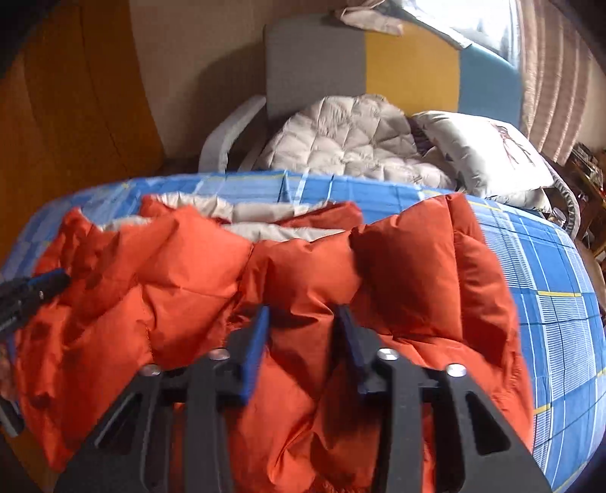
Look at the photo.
Quick check: how far is the point at (463, 396) from the point at (229, 69), in inches? Roughly is fine.
=> 55 inches.
How far back from the lens is the point at (229, 69), in inches? Roughly is fine.
=> 36 inches.
quick check: the point at (392, 310) or the point at (387, 112) closer to cam?
=> The point at (392, 310).
Quick one: depth of the point at (280, 405), in inches? Roughly is fine.
=> 3 inches.
Camera-to-point at (463, 396) range, in inches? Roughly is fine.
=> 2 inches.
The point at (298, 417) is how far from the camera, in inches? Roughly is fine.
=> 3 inches.
